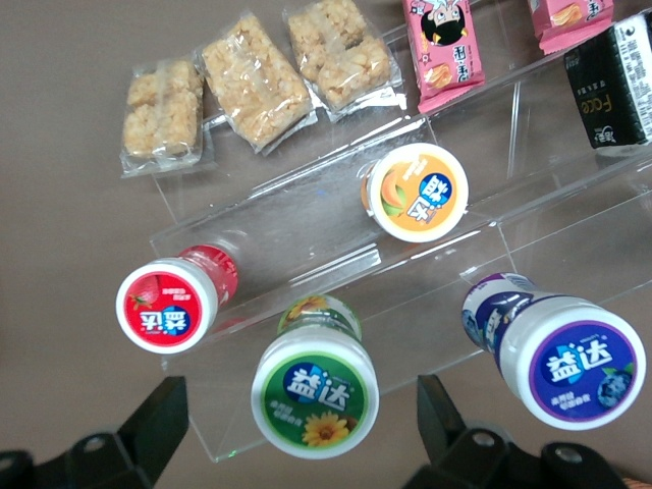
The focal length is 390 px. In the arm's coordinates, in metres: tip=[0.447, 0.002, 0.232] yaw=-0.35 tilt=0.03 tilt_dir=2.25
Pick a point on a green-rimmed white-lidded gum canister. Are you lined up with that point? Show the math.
Green-rimmed white-lidded gum canister: pixel (314, 391)
Going straight down, the gripper lands at: (308, 369)
Error right in the image ≈ 0.002 m
Error up in the image ≈ -0.010 m
Image right, in the arm's axes = (cos(yaw), sin(yaw)) = (cos(-0.35), sin(-0.35)) = (0.939, -0.343)
Image up, in the arm's axes = (-sin(yaw), cos(yaw)) = (0.343, 0.939)
Move = error right * image right + error up * image up = 0.002 * (0.939, -0.343) + (-0.010) * (0.343, 0.939) = (-0.002, -0.010) m
Target = tip + move = (0.447, 0.002) + (-0.002, -0.010) = (0.445, -0.008) m
Length of the move = sqrt((-0.002)^2 + (-0.010)^2) = 0.010 m
Lined up (within 0.02 m)? 0.010 < 0.02, so yes
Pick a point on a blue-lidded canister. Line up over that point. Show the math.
Blue-lidded canister: pixel (565, 357)
Going straight down, the gripper lands at: (308, 369)
Error right in the image ≈ 0.107 m
Error up in the image ≈ 0.003 m
Image right, in the arm's axes = (cos(yaw), sin(yaw)) = (cos(-0.35), sin(-0.35)) = (0.939, -0.343)
Image up, in the arm's axes = (-sin(yaw), cos(yaw)) = (0.343, 0.939)
Move = error right * image right + error up * image up = 0.107 * (0.939, -0.343) + 0.003 * (0.343, 0.939) = (0.102, -0.034) m
Target = tip + move = (0.447, 0.002) + (0.102, -0.034) = (0.549, -0.032) m
Length of the move = sqrt(0.102^2 + (-0.034)^2) = 0.108 m
Lined up before the move (within 0.02 m)? 0.108 >= 0.02, so no
